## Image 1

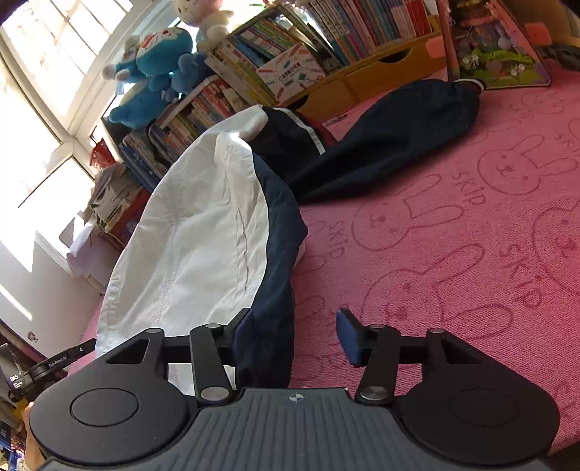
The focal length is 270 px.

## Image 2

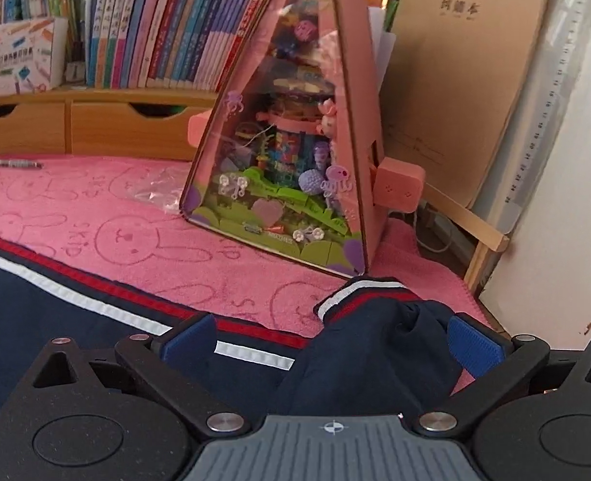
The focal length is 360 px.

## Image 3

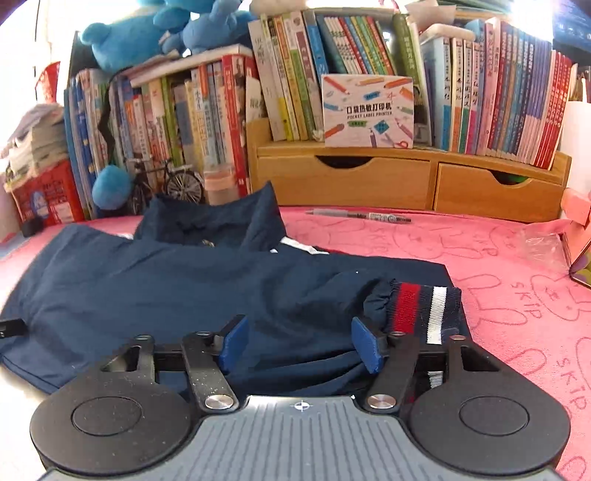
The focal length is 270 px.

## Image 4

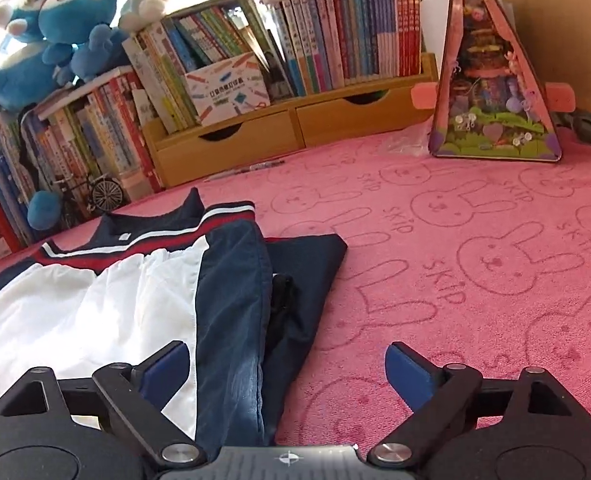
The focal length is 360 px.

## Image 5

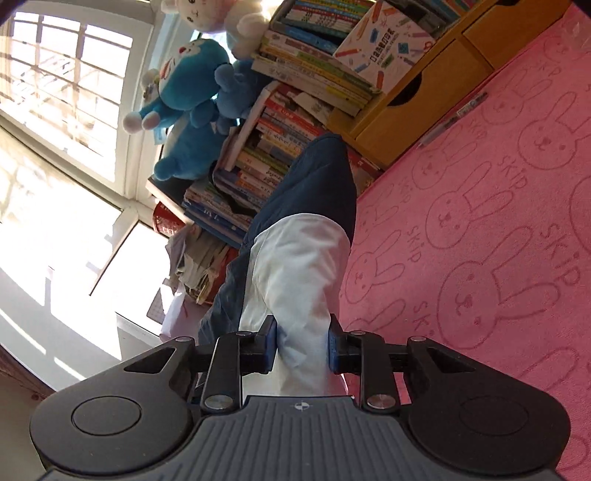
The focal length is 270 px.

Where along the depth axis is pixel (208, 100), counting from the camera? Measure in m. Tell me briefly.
Approximately 0.448 meters.
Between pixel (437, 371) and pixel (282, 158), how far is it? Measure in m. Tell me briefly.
Somewhere around 0.512 meters.
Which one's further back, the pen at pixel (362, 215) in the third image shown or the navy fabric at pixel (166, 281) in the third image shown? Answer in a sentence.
It's the pen.
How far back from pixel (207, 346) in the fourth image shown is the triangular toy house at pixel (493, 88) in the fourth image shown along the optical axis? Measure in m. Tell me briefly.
Just about 0.156 meters.
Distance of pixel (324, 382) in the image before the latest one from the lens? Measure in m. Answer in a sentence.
The camera is 0.200 meters from pixel (324, 382) in the image before the latest one.
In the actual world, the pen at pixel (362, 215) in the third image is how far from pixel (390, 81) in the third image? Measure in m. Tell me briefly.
About 0.177 meters, straight-line.
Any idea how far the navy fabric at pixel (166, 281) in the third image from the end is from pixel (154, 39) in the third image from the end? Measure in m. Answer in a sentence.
It comes to 0.398 meters.
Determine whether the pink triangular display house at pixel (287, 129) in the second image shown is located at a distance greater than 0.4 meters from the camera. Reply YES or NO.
NO
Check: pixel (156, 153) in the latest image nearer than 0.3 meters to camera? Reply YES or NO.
NO
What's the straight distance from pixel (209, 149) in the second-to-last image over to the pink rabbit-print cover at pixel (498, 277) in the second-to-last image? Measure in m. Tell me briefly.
About 0.475 meters.
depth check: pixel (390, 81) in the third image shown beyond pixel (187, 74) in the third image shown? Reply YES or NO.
NO
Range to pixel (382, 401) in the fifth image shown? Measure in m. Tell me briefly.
Maybe 0.057 meters.
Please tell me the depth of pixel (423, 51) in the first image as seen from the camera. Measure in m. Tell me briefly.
Depth: 0.384 meters.
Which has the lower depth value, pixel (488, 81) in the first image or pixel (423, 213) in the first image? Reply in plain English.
Pixel (423, 213) in the first image, by the look of it.
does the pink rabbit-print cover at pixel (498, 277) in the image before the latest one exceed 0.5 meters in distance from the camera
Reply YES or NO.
NO
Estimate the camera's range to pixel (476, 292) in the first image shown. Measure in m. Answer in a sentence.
Pixel (476, 292) in the first image shown sits about 0.144 meters away.
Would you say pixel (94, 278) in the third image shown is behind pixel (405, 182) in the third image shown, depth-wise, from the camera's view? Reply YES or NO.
NO
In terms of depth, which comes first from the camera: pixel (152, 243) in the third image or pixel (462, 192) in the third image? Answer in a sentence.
It looks like pixel (152, 243) in the third image is nearer.
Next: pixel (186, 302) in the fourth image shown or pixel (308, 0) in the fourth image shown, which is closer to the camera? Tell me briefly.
Looks like pixel (186, 302) in the fourth image shown.
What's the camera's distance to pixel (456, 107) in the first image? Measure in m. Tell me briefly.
About 0.245 meters.
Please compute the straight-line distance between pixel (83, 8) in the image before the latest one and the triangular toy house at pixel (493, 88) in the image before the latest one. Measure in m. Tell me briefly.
Close to 0.640 meters.
